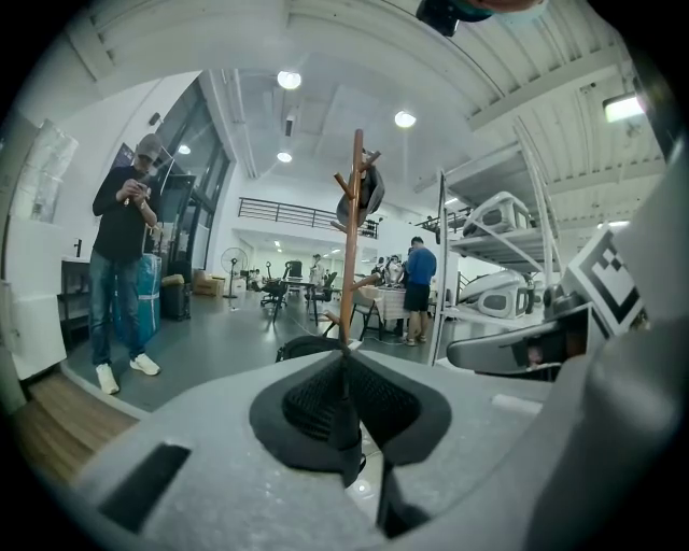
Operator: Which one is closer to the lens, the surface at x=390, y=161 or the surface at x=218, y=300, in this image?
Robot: surface at x=218, y=300
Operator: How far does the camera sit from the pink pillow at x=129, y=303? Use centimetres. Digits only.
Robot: Not visible
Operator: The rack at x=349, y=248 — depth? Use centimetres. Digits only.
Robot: 48
